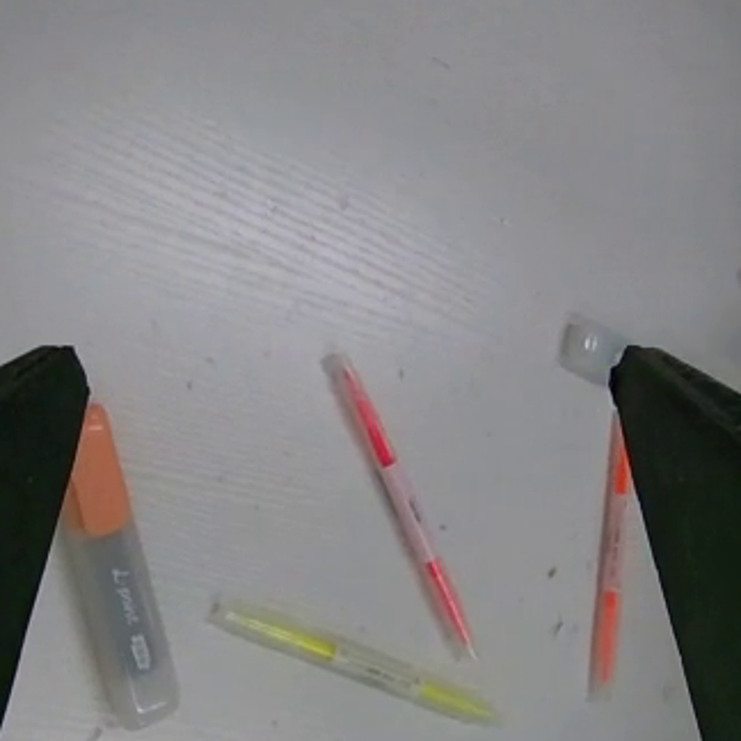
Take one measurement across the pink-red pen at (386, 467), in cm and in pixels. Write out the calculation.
True span ≈ 15.5 cm
Opposite edges: (335, 355), (473, 657)
Apparent span = sqrt((473 - 335)^2 + (657 - 355)^2) = 332 px
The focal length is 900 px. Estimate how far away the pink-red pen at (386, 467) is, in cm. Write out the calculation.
Depth = focal length * true span / apparent span = 900 * 15.5 / 332 = 42.0 cm
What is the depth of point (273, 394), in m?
0.369
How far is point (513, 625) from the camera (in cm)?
42.3
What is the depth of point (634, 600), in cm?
46.6
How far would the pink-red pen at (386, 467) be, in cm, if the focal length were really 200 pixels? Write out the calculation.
Depth = focal length * true span / apparent span = 200 * 15.5 / 332 = 9.3 cm
